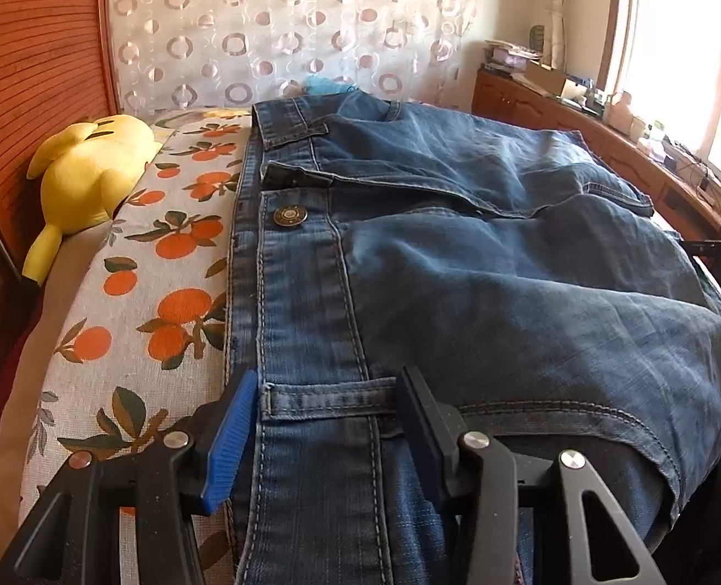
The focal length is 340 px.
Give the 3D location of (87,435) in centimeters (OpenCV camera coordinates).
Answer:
(-10.4, 5.6, 9.1)

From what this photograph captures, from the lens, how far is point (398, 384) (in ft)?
0.36

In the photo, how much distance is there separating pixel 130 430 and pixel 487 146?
14.44 inches

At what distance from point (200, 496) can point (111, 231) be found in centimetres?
19.4

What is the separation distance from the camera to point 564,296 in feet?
0.46

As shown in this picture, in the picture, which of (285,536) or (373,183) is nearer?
(285,536)

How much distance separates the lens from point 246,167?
24.5 centimetres

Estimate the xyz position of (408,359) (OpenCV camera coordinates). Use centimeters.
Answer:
(1.8, 2.5, 12.5)

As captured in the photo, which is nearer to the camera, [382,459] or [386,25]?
[382,459]

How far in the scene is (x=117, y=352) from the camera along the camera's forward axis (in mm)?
120

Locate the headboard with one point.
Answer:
[5, 106]

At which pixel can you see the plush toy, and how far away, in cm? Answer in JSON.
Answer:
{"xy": [87, 172], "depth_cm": 40.6}

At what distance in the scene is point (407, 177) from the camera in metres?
0.21

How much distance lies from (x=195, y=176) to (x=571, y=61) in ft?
7.72

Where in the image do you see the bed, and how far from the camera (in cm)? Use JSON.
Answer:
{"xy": [153, 277], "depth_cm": 15.4}

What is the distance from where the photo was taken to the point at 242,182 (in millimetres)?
225

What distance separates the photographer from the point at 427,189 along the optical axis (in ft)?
0.66

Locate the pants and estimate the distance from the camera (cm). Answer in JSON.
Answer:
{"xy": [473, 266], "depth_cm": 16.4}

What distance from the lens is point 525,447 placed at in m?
0.10

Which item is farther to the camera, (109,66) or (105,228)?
(109,66)

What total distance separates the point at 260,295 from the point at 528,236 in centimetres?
16.2
